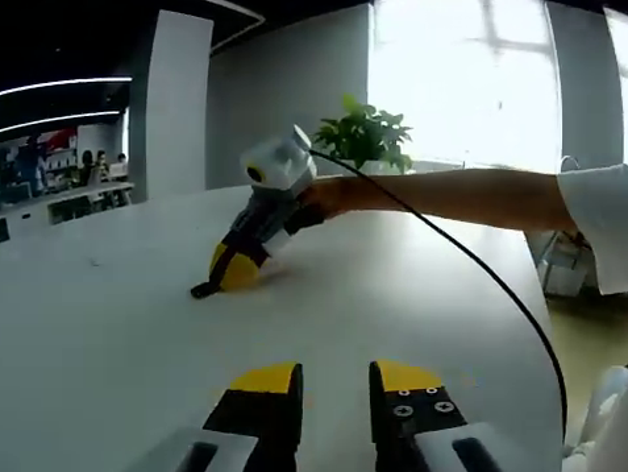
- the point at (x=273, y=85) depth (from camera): 2.8 metres
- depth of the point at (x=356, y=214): 0.7 metres
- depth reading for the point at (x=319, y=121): 2.7 metres
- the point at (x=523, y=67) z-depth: 1.5 metres
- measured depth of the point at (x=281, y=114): 2.9 metres
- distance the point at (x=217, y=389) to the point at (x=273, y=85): 3.3 metres
